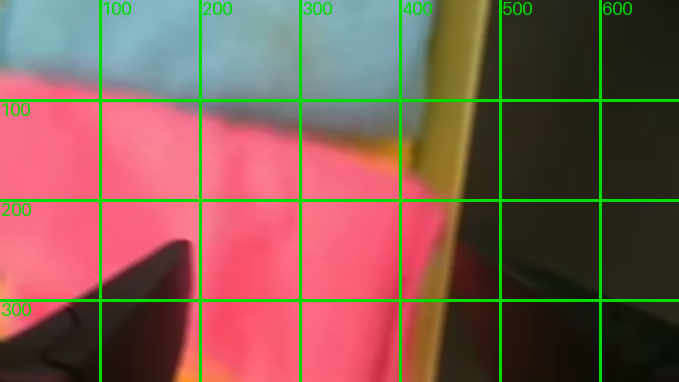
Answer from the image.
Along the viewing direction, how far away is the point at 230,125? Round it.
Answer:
About 0.17 m.
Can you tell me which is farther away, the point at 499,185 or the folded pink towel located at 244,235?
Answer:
It's the point at 499,185.
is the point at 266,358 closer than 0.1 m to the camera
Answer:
nope
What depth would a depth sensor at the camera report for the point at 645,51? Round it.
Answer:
Around 0.21 m.
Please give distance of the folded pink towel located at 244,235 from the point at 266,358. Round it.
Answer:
0.04 m
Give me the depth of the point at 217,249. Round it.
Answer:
Roughly 0.16 m from the viewpoint.
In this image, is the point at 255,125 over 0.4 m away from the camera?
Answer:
nope
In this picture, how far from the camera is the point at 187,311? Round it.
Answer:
It's 0.10 m away.
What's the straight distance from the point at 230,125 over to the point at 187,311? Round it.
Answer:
~0.09 m
